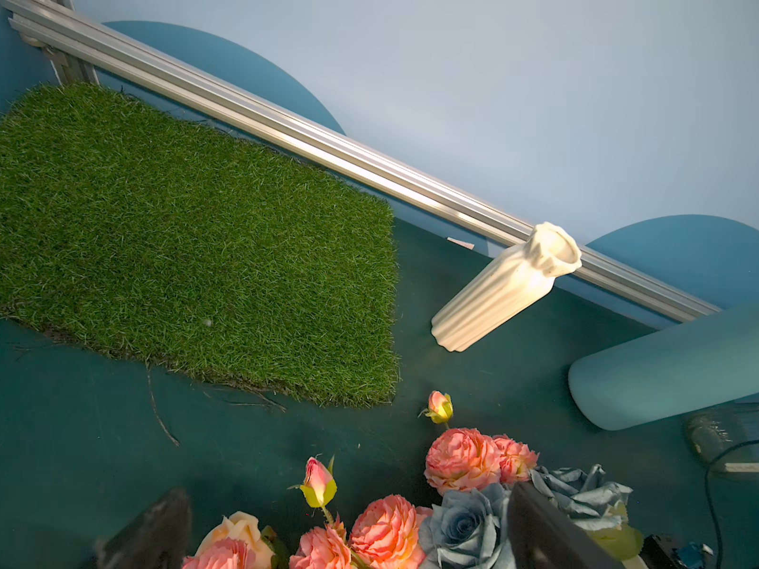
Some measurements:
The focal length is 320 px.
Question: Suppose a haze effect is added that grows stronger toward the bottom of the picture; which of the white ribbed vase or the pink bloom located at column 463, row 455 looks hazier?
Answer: the pink bloom

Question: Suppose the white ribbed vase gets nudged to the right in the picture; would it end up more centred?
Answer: no

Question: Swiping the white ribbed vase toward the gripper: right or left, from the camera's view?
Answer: left

